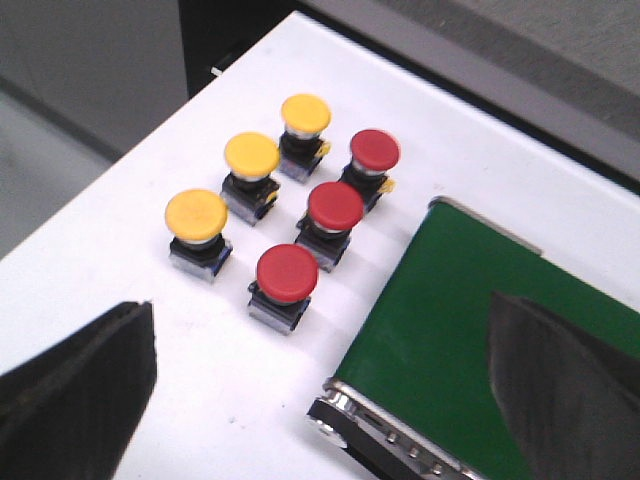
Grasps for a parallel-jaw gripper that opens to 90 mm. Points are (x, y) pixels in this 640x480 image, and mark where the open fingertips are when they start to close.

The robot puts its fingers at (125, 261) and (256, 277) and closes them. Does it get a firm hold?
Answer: No

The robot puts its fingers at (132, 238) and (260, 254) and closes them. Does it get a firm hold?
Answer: Yes

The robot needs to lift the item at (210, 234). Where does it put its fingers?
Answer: [[152, 241], [243, 230]]

